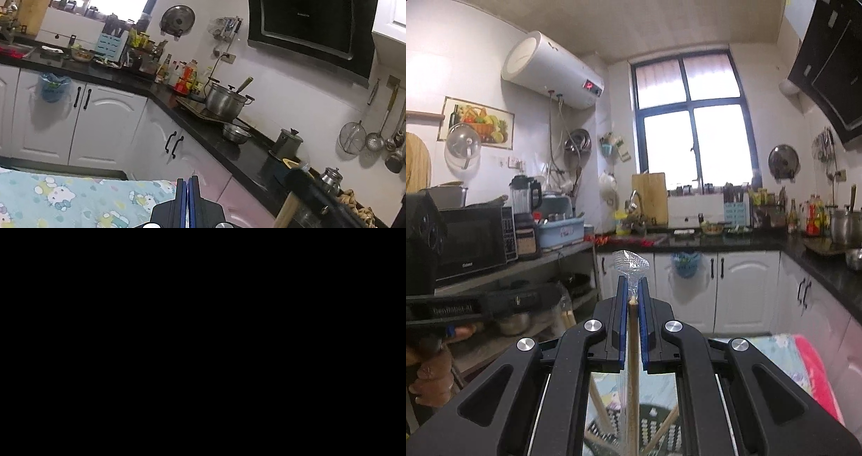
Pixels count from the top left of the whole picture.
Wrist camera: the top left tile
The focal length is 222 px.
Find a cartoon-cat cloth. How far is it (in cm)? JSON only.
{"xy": [16, 220], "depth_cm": 36.2}
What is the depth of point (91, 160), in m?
1.41
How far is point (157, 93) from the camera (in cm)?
137.7
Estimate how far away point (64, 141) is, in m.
1.25
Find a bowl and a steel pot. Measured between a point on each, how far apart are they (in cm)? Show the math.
Bowl: at (236, 133), depth ≈ 98.3 cm
Steel pot: at (225, 101), depth ≈ 120.1 cm
Offset in the image plane ≈ 17.9 cm
Depth offset = 120.1 − 98.3 = 21.8 cm
Total distance = √(offset in the image plane² + depth offset²) = √(17.9² + 21.8²) = 28.2 cm
